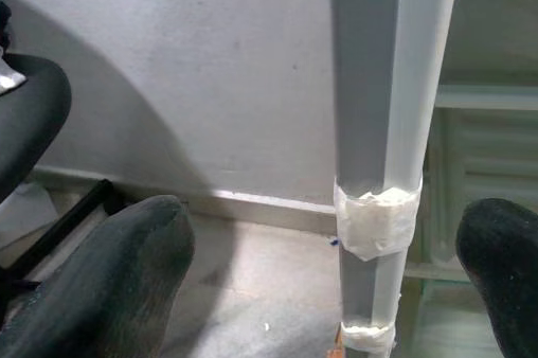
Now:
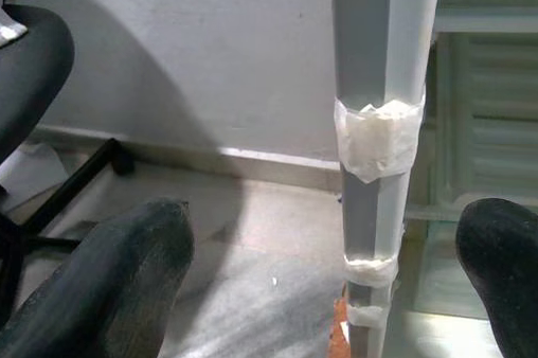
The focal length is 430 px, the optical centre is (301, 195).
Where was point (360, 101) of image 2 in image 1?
[360, 187]
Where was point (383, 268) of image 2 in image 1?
[381, 336]
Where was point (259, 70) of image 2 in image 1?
[254, 116]
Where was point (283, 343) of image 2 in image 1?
out of view
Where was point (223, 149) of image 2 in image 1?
[217, 192]
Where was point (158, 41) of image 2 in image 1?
[154, 88]
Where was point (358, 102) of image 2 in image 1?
[358, 188]
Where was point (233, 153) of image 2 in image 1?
[226, 195]
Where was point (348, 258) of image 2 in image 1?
[346, 325]
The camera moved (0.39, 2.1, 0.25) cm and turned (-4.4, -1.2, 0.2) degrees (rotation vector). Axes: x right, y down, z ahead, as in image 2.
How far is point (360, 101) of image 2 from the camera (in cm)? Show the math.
In image 1: (360, 187)
Lens distortion: small
With the camera's turn undone = (360, 187) rotated by (4.4, 1.2, -0.2) degrees = (369, 154)
Shift in y = 154 - 101 = 53 px
Pixels from centre = 154 - 195 = -41 px
Depth = (focal length · move down - pixels from centre · move ahead) / shift = (430 · 2.1 - (-41) · 0.25) / 53 = (903 - (-10.25)) / 53 = 913.25 / 53 = 17.2 cm
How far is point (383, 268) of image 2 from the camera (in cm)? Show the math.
In image 1: (381, 336)
Lens distortion: small
With the camera's turn undone = (381, 336) rotated by (4.4, 1.2, -0.2) degrees = (389, 300)
Shift in y = 300 - 268 = 32 px
Pixels from centre = 300 - 195 = 105 px
Depth = (focal length · move down - pixels from centre · move ahead) / shift = (430 · 2.1 - 105 · 0.25) / 32 = (903 - 26.25) / 32 = 876.75 / 32 = 27.4 cm
